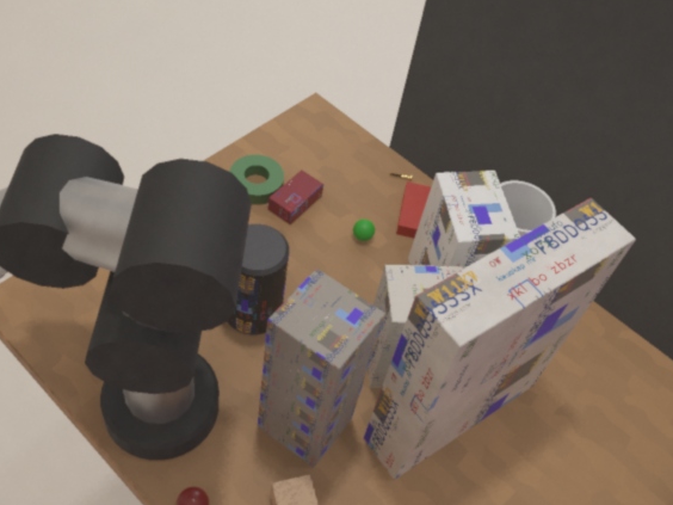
Input: Distance of the surface at 130,289 from the lens in cm? Return JSON.
Output: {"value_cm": 53.9}
Input: What distance is the ball at pixel 192,504 from the camera at in cm? Return JSON.
Output: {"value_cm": 71.3}
Input: i need the depth for the surface at 259,414
(in cm) Return JSON.
Output: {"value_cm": 77.4}
Input: what is distance of the box at pixel 295,197 to the camera
(in cm) Return JSON.
Output: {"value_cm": 95.7}
Input: So how far away from us is the surface at 543,214 in this picture in cm? Return JSON.
Output: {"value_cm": 89.7}
Input: quick check: the surface at 125,105 or the surface at 97,164 closer to cam? Return JSON.
Output: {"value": "surface at 97,164"}
Input: Length of the straight line joining the ball at pixel 192,504 and the box at pixel 295,197 in cm? Return JSON.
Output: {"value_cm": 39.4}
